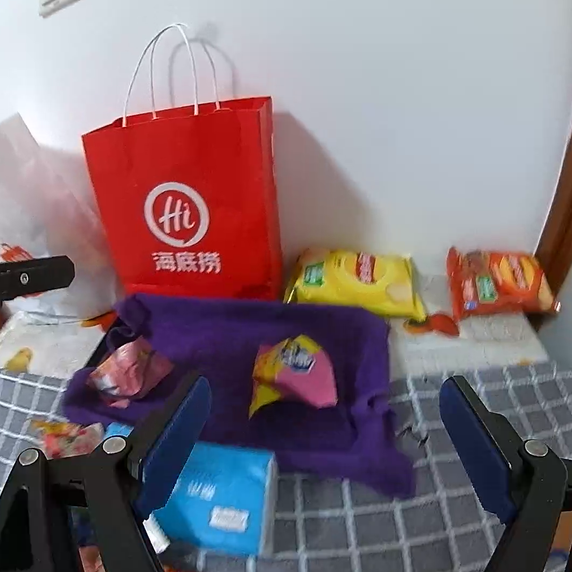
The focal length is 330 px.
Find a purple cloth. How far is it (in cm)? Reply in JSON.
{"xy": [220, 358], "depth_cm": 38.0}
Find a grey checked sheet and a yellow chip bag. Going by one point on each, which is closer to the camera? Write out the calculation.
Grey checked sheet: at (373, 542), depth: about 21.8 cm
Yellow chip bag: at (357, 281), depth: about 44.9 cm
Comparison: 21.8 < 44.9
Closer: grey checked sheet
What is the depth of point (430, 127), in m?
0.401
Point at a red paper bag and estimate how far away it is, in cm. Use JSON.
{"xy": [190, 203], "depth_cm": 34.5}
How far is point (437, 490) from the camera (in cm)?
25.2
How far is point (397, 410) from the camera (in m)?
0.326
